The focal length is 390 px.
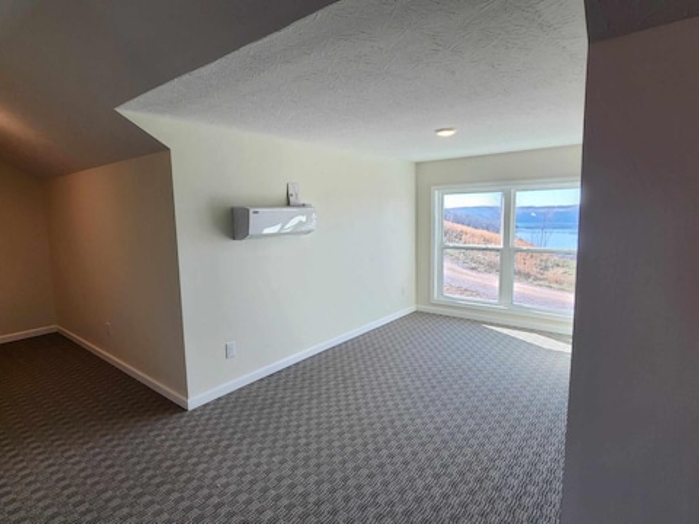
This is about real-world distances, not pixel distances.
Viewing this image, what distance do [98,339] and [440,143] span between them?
4.01 m

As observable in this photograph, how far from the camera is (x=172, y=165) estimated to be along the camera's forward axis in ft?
8.54

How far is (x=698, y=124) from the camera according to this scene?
0.93 metres

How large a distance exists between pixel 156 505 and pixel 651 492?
2041mm

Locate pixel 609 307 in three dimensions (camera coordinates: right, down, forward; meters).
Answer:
(0.70, 0.12, 1.09)

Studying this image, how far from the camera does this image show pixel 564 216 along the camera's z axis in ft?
14.6

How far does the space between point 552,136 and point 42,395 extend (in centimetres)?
496

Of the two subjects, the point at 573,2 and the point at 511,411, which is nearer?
the point at 573,2

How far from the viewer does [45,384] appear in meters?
3.21

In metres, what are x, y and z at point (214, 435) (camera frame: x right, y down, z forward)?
(-0.89, 1.14, 2.49)

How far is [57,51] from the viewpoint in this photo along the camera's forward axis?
74.2 inches

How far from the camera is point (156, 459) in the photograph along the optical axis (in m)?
2.24

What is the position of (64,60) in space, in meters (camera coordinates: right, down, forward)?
(-1.49, -1.06, 1.93)

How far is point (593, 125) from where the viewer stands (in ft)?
3.55

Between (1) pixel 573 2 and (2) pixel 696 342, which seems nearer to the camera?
(2) pixel 696 342

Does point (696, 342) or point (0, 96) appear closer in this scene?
point (696, 342)

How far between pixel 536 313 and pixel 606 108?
405 cm

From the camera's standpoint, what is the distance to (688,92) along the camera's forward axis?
0.93 metres

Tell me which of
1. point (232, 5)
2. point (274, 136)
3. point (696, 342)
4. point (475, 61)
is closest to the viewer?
point (696, 342)

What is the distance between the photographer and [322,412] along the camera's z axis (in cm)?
278

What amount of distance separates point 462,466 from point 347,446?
0.67 m

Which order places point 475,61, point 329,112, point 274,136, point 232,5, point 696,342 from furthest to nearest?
point 274,136
point 329,112
point 475,61
point 232,5
point 696,342

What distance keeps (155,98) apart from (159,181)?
2.51 ft
